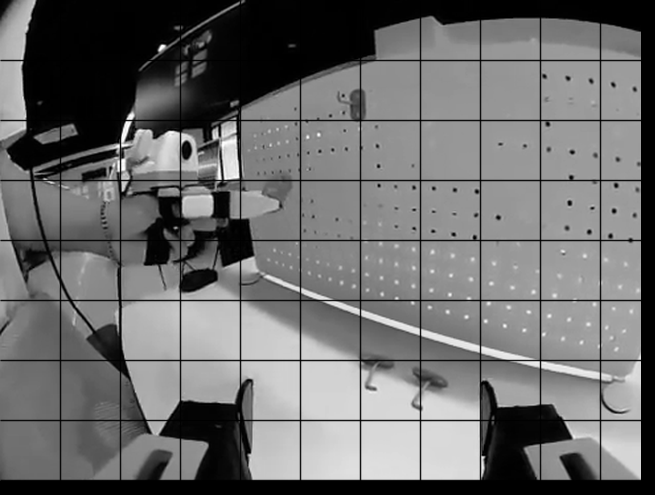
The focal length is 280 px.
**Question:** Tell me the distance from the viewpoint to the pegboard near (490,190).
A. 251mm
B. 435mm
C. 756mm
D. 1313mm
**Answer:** A

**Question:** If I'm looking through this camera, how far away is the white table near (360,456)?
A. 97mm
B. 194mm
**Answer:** B

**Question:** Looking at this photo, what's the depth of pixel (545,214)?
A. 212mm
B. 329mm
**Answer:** A

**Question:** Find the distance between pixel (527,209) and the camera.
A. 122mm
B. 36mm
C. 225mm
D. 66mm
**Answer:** C

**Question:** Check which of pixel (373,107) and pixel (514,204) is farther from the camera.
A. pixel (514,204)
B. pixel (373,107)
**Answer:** B

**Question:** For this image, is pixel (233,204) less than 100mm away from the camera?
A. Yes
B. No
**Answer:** B

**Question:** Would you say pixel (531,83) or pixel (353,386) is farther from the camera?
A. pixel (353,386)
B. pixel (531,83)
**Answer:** A

